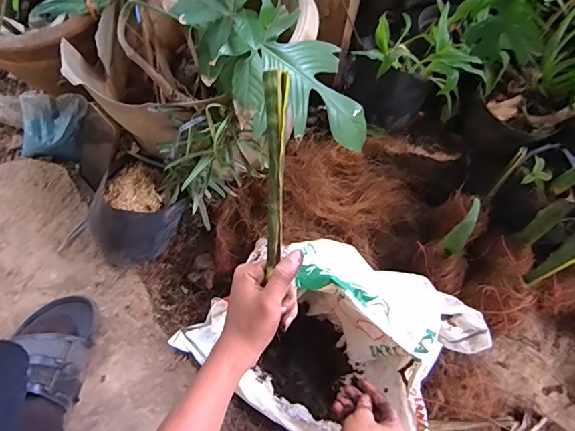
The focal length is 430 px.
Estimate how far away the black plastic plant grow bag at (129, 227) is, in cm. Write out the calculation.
Endpoints: (88, 211), (175, 234)
True size ≈ 14.2 cm
Size in the image = √((175 − 88)² + (234 − 211)²) = 90 px
Depth = focal length × true size ÷ size in the image = 430 × 14.2 ÷ 90 = 67.8 cm
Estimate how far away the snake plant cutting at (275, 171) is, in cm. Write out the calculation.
Endpoints: (275, 70), (275, 266)
True size ≈ 19.7 cm
Size in the image = 266 − 70 = 196 px
Depth = focal length × true size ÷ size in the image = 430 × 19.7 ÷ 196 = 43.2 cm
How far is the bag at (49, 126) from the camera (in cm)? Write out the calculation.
Endpoints: (65, 93), (65, 161)
True size ≈ 12.8 cm
Size in the image = 161 − 93 = 68 px
Depth = focal length × true size ÷ size in the image = 430 × 12.8 ÷ 68 = 80.9 cm
